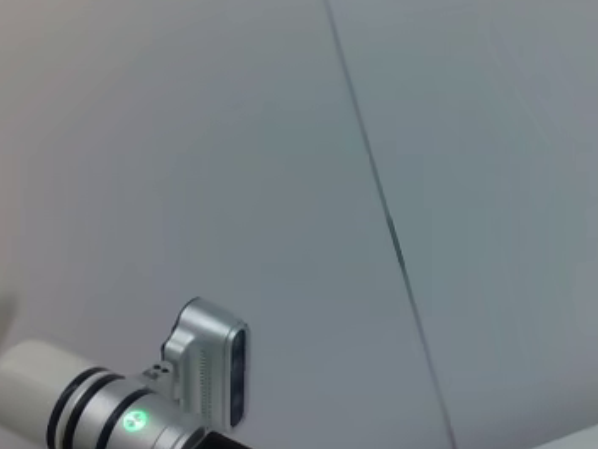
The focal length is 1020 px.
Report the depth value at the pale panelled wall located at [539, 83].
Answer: About 100.6 cm from the camera.
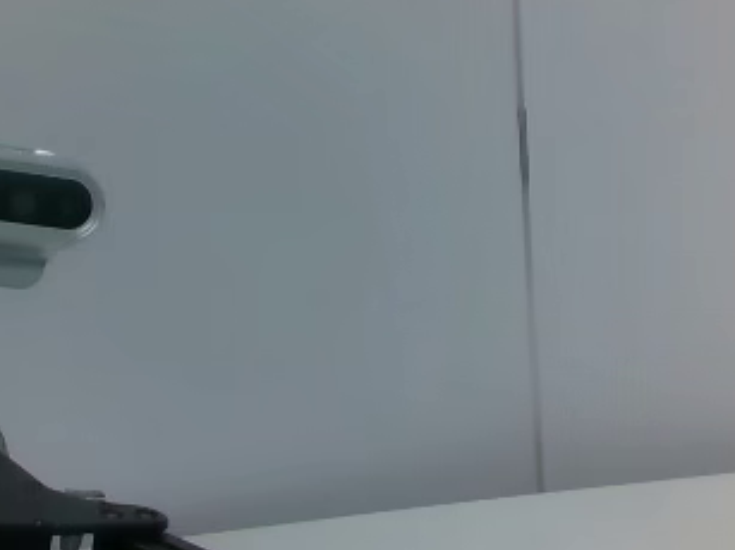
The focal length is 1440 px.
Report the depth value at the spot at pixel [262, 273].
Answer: About 95.7 cm from the camera.
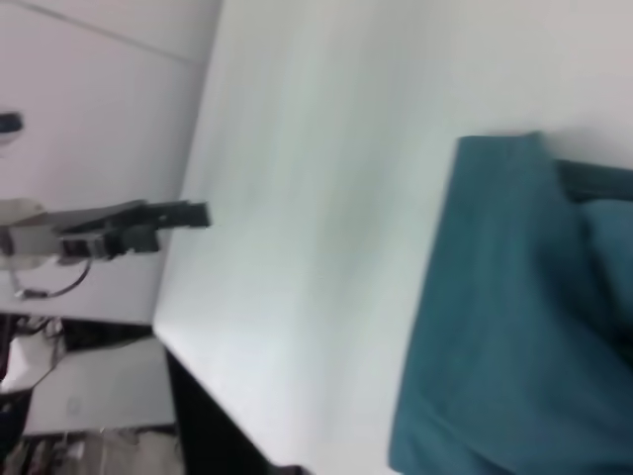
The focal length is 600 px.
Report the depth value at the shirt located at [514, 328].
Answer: About 34.1 cm from the camera.
